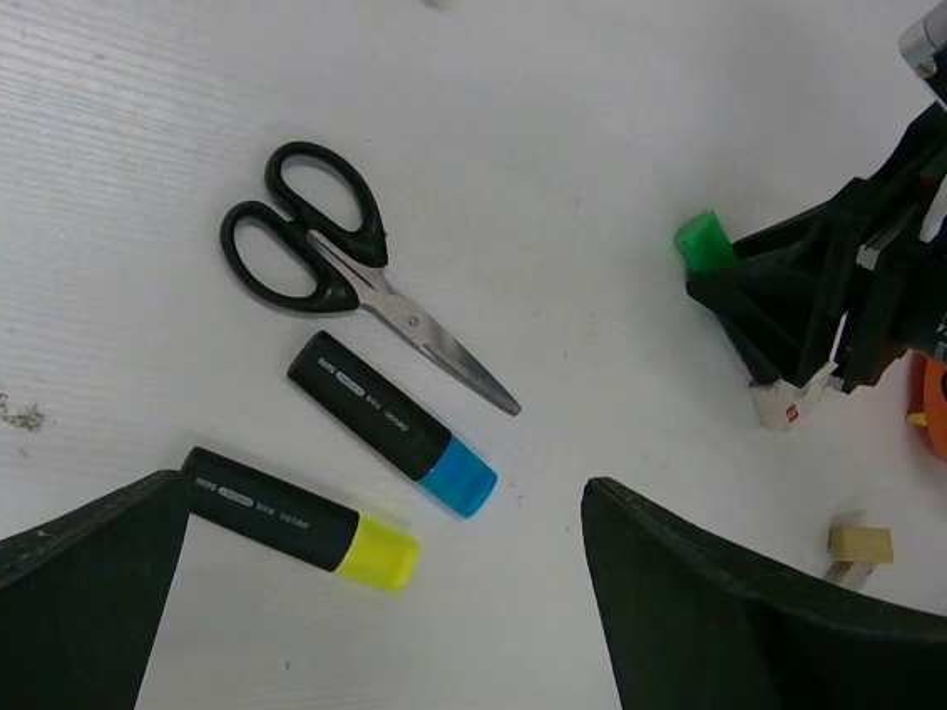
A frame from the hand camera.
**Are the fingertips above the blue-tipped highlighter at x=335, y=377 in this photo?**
No.

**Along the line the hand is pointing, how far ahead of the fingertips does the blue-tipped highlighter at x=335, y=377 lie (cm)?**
About 9.6 centimetres.

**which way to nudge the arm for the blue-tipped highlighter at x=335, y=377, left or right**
Left.

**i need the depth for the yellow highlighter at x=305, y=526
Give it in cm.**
About 26.1 centimetres.

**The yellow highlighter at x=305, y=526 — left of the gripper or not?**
Yes.

